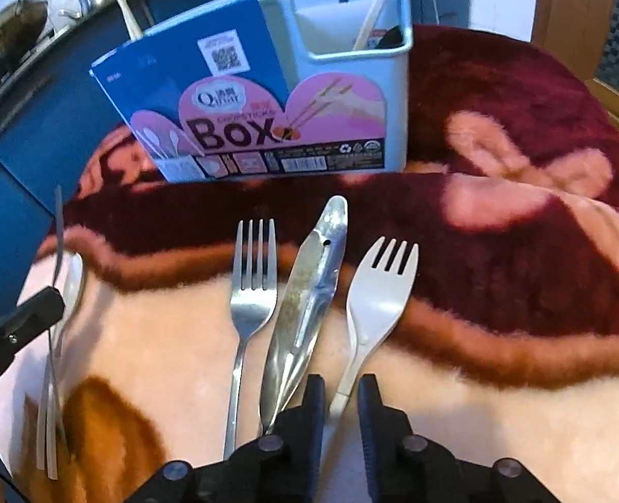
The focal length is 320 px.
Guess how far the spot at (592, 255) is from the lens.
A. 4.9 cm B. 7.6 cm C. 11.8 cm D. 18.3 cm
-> C.
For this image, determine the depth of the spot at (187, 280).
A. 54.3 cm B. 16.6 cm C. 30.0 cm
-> B.
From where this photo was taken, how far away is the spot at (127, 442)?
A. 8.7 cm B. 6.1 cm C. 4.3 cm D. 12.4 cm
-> D.
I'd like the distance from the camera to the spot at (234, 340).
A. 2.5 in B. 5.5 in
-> B.
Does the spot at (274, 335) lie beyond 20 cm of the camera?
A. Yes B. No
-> B.
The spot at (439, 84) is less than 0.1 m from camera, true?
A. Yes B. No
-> B.
